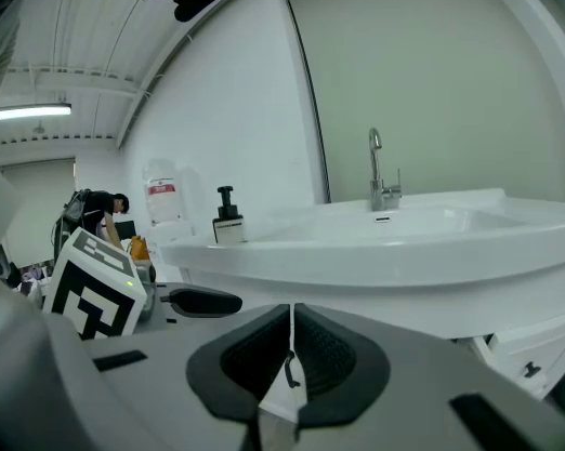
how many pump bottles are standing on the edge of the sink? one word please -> one
Pick the nearer of pixel (154, 115) and the faucet at (376, 172). -> The faucet at (376, 172)
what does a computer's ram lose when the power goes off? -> the data stored in it
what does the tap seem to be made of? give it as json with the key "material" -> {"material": "metal"}
Is pixel (160, 243) more in the foreground than pixel (196, 190)? Write 1 for yes and 0 for no. -> 1
What's the straight distance from the faucet at (376, 172) over to pixel (383, 145)? Answer in cm. -> 26.1 cm
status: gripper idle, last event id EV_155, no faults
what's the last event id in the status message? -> the last event id is EV_155.
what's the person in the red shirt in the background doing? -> their shirt is black; they're bending over
